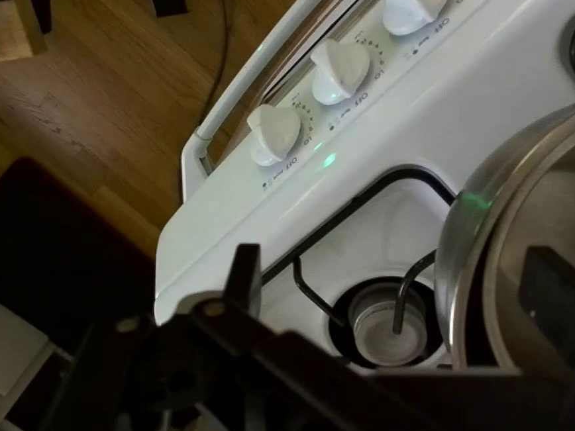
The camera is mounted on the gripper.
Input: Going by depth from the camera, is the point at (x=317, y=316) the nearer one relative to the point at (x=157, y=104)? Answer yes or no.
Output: yes
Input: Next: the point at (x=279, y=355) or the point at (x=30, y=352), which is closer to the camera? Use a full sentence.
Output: When the point at (x=279, y=355) and the point at (x=30, y=352) are compared by distance to the camera, the closer is the point at (x=279, y=355).
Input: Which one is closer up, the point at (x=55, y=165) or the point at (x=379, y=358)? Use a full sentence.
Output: Between the point at (x=55, y=165) and the point at (x=379, y=358), the lens is nearest to the point at (x=379, y=358).
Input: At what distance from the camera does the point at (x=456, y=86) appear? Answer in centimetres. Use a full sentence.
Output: The z-distance from the camera to the point at (x=456, y=86) is 29.6 centimeters.
